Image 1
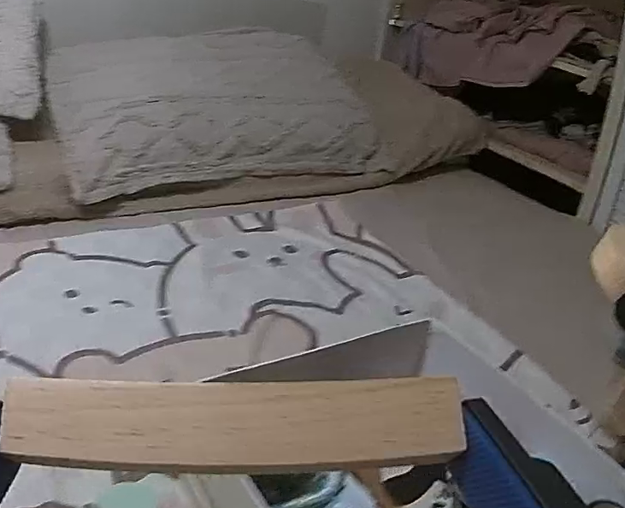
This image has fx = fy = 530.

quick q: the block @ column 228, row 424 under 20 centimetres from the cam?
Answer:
Yes
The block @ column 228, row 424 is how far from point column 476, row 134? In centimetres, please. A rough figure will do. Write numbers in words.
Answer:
One hundred thirty-four centimetres
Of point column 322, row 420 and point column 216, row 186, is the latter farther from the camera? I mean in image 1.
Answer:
Yes
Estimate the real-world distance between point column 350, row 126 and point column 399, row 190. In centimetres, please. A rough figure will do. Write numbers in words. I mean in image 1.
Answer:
Eighteen centimetres
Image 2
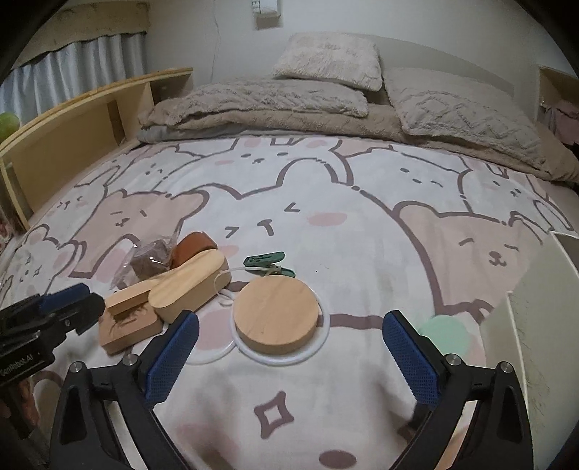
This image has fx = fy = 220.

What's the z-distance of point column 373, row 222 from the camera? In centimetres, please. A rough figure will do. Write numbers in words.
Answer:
Twenty-six centimetres
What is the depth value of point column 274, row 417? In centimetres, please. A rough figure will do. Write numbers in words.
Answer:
Twelve centimetres
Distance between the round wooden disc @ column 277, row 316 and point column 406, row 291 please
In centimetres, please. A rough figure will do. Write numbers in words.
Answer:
Twelve centimetres
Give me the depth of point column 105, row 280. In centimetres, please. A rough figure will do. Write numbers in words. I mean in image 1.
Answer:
Sixty-seven centimetres
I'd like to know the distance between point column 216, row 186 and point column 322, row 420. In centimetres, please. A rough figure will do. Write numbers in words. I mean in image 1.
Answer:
Ninety centimetres
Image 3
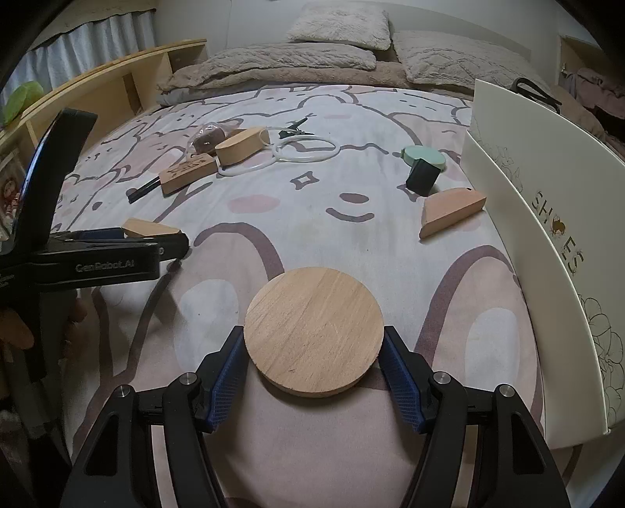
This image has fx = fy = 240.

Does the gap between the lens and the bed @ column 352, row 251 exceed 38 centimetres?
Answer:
No
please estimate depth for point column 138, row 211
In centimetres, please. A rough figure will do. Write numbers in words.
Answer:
Twenty-three centimetres
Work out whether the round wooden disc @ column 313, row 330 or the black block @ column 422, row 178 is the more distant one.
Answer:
The black block
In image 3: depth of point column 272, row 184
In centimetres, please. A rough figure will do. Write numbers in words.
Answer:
Twenty-two centimetres
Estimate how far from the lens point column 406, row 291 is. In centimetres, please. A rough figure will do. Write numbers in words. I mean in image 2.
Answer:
Eighteen centimetres
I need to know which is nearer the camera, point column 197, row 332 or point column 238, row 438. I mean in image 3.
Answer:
Point column 238, row 438
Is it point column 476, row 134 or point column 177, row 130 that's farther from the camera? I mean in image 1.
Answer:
Point column 476, row 134
